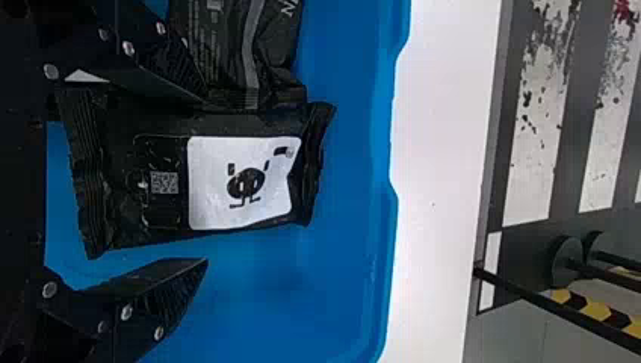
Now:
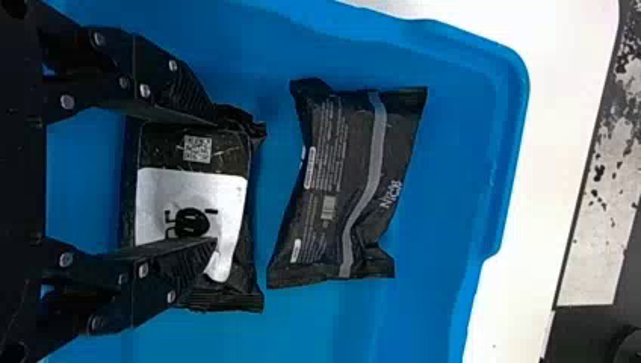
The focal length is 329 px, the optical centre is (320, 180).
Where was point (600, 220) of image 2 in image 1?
[532, 143]
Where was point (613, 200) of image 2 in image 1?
[541, 123]
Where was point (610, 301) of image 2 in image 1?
[545, 216]
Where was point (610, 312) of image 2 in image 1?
[548, 226]
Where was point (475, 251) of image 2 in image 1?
[384, 43]
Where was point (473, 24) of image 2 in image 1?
out of view
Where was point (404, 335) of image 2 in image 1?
[330, 171]
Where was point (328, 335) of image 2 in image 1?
hidden
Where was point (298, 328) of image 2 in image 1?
hidden
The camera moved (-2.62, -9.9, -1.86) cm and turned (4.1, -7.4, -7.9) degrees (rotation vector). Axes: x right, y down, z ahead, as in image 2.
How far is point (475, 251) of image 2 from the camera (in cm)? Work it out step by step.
Match in image 1: (384, 43)
Lens distortion: small
Corrected for the turn = (384, 43) rotated by (-4.1, 7.4, 7.9) degrees = (444, 78)
Shift in y = 78 − 251 = -173 px
Pixels from centre = 78 − 180 = -102 px
Depth = (focal length × move down − pixels from centre × move ahead) / shift = (329 × (-9.9) − (-102) × (-1.86)) / (-173) = (-3257.1 − 189.72) / (-173) = -3446.82 / (-173) = 19.9 cm
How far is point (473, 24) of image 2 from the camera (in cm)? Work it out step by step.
Match in image 1: out of view, so can't triangulate
Depth ≈ 25.4 cm
